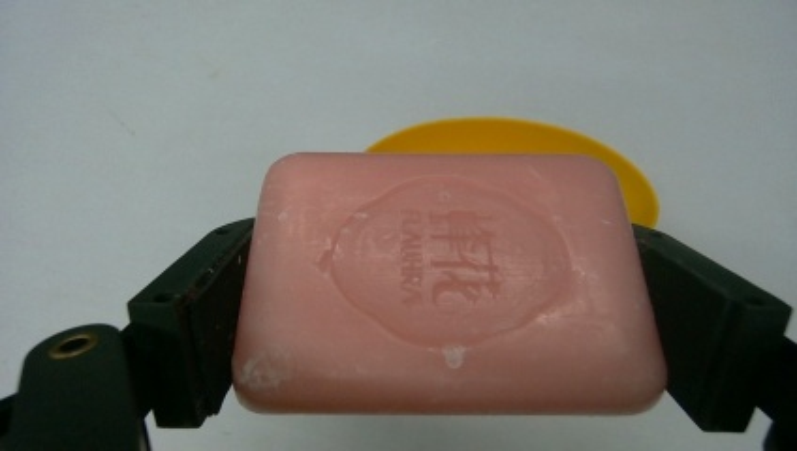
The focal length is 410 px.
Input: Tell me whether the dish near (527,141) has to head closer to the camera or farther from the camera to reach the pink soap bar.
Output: closer
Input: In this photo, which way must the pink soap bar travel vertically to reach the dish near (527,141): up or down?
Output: up
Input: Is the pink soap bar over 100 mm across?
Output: no
